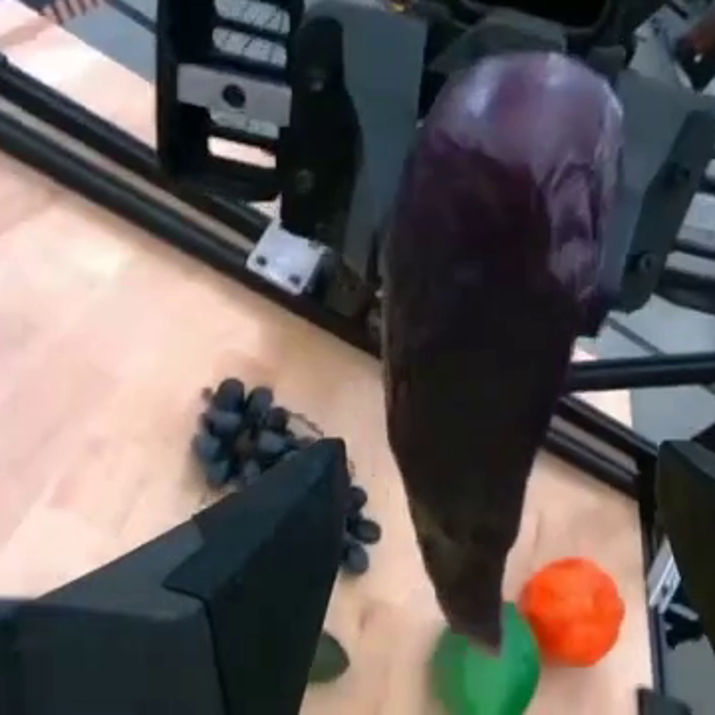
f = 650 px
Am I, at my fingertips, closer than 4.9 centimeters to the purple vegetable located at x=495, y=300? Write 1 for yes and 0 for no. 1
